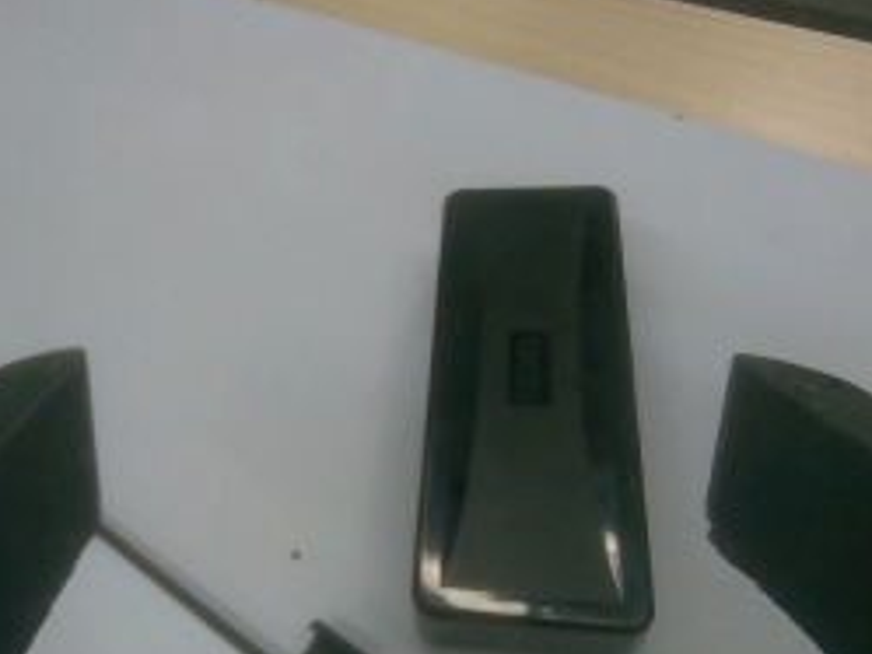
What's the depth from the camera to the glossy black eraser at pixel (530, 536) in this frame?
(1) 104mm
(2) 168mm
(2) 168mm
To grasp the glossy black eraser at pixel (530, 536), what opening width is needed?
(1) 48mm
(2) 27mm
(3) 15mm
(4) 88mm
(1) 48mm
